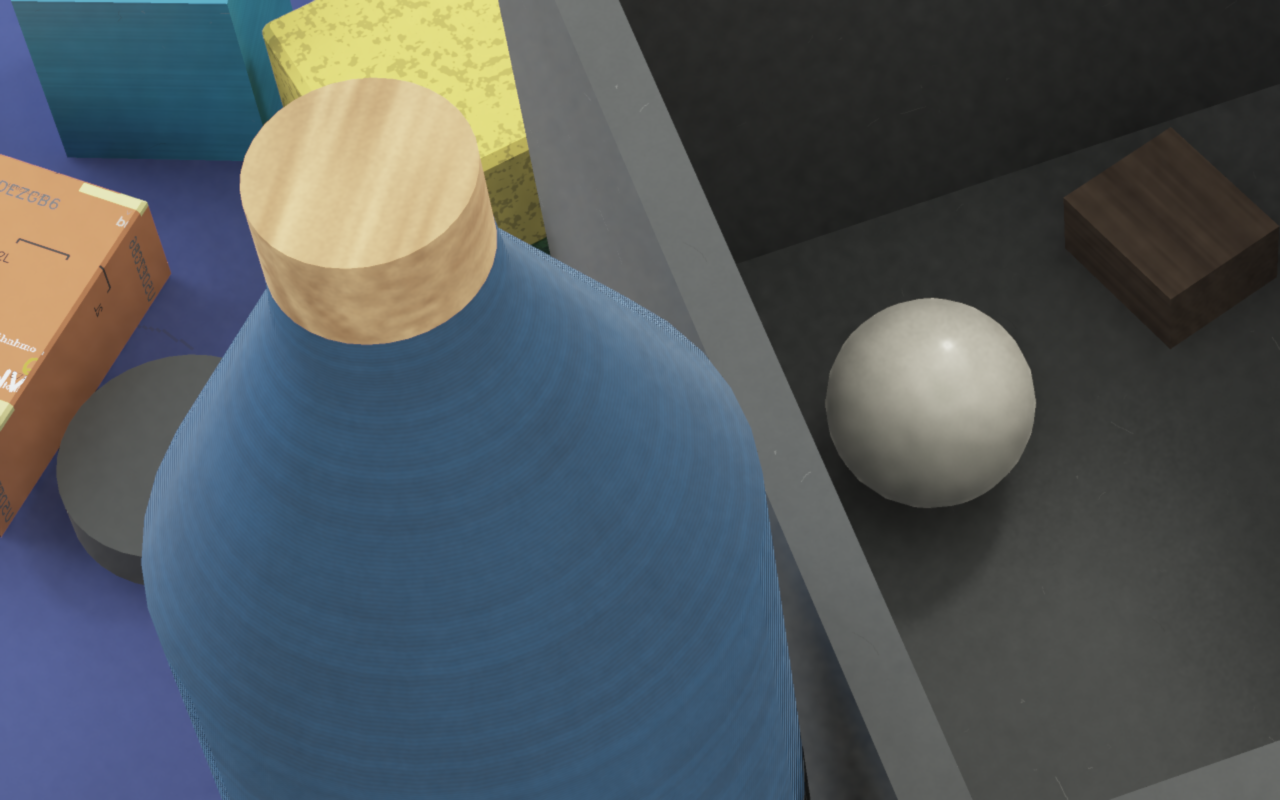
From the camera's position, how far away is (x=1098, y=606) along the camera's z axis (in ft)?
2.630

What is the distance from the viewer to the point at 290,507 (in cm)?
51.4

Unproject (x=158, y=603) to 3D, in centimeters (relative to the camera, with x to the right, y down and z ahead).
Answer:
(-6.7, 2.8, 54.6)

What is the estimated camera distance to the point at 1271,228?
82.9 cm

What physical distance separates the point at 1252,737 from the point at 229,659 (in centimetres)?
30.6

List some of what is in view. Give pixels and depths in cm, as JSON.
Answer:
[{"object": "ball", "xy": [930, 403], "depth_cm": 78.7}]

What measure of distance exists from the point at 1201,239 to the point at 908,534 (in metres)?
0.089

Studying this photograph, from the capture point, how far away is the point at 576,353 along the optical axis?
51.7 cm

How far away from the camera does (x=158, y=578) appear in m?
0.546

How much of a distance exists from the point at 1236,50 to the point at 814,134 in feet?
0.322

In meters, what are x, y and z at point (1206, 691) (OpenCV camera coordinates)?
(0.113, 0.058, 0.788)

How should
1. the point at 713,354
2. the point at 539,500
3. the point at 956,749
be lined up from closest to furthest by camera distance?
the point at 539,500 < the point at 713,354 < the point at 956,749

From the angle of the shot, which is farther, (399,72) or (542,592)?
(399,72)

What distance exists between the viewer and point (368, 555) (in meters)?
0.512

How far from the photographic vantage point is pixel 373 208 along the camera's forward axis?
486mm

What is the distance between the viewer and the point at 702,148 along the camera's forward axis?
826mm

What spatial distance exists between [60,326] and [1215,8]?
0.256 meters

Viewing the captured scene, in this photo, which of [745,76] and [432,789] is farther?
[745,76]
